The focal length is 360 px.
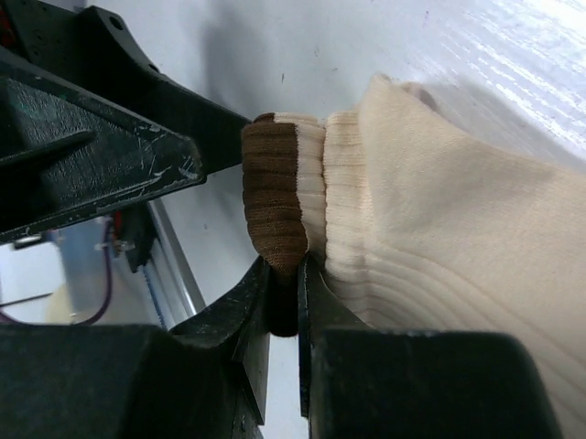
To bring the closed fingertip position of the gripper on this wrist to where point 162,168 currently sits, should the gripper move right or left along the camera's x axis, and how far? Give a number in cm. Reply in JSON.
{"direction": "left", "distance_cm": 3.8}

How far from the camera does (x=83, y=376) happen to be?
3.1 cm

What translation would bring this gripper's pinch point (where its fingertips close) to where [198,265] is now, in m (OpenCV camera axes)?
(-0.069, 0.017, 0.114)

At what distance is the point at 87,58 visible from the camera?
0.608ft

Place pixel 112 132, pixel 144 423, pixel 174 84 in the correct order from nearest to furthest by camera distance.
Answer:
pixel 144 423
pixel 112 132
pixel 174 84

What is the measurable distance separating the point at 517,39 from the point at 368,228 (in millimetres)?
67

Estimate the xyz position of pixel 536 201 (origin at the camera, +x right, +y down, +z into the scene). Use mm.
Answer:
(62, -4, 93)

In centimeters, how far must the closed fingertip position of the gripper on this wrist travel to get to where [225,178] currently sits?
9.3

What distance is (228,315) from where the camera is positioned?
0.084 m

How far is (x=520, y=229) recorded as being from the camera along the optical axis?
9.7 cm

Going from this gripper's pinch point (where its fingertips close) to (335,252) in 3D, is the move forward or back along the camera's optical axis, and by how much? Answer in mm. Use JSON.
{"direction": "back", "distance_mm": 25}

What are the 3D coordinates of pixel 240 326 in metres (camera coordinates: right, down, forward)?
(-0.013, 0.023, 0.076)

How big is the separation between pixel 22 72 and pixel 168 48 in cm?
18.1

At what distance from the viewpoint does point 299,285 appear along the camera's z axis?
10.9 cm

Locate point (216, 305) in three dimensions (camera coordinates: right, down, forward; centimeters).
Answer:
(-2.1, 2.2, 9.1)

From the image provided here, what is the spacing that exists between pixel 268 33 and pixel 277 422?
0.634 ft

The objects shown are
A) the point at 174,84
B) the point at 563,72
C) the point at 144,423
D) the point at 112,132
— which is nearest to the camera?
the point at 144,423

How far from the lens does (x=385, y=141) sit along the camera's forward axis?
0.106m

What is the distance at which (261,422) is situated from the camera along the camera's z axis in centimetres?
7.5

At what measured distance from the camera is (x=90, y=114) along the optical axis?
111 mm

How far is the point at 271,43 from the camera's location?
17.6 centimetres

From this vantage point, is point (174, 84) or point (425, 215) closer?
point (425, 215)

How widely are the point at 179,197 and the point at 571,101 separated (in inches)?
9.82

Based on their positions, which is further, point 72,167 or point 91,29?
point 91,29

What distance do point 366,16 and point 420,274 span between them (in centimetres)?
9.5

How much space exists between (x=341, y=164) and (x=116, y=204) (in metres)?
0.075

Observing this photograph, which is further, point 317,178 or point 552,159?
point 317,178
